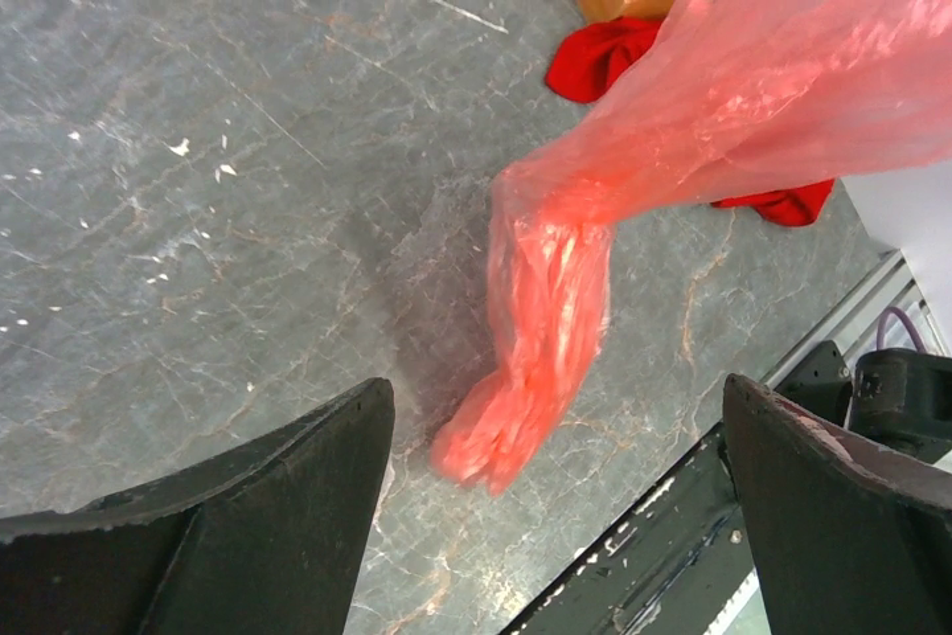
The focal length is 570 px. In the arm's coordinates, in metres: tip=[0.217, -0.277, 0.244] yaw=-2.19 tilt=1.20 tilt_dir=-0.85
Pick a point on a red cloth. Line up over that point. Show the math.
Red cloth: pixel (602, 49)
Going straight down, the gripper lands at: (368, 436)
Offset right in the image ≈ 0.157 m
Offset up in the image ≈ 0.316 m
Image right, in the arm's axes = (cos(yaw), sin(yaw)) = (cos(-2.19), sin(-2.19)) = (-0.580, -0.814)
Image up, in the arm's axes = (-sin(yaw), cos(yaw)) = (0.814, -0.580)
Move = offset right × image right + offset up × image up = 0.157 × (-0.580, -0.814) + 0.316 × (0.814, -0.580) = (0.166, -0.311) m
New position = tip + move = (0.217, -0.277) + (0.166, -0.311) = (0.383, -0.588) m
Length of the move = √(0.166² + (-0.311)²) = 0.353 m
Lined up before the move (within 0.02 m)? 0.353 ≥ 0.02, so no
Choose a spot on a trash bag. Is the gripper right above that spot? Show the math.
Trash bag: pixel (790, 93)
Going straight down, the gripper lands at: (368, 436)
Offset right in the image ≈ 0.073 m
Offset up in the image ≈ 0.099 m
Image right, in the arm's axes = (cos(yaw), sin(yaw)) = (cos(-2.19), sin(-2.19)) = (-0.580, -0.814)
Image up, in the arm's axes = (-sin(yaw), cos(yaw)) = (0.814, -0.580)
Move = offset right × image right + offset up × image up = 0.073 × (-0.580, -0.814) + 0.099 × (0.814, -0.580) = (0.038, -0.117) m
New position = tip + move = (0.217, -0.277) + (0.038, -0.117) = (0.255, -0.394) m
Length of the move = √(0.038² + (-0.117)²) = 0.123 m
Lined up (within 0.02 m)? 0.123 ≥ 0.02, so no
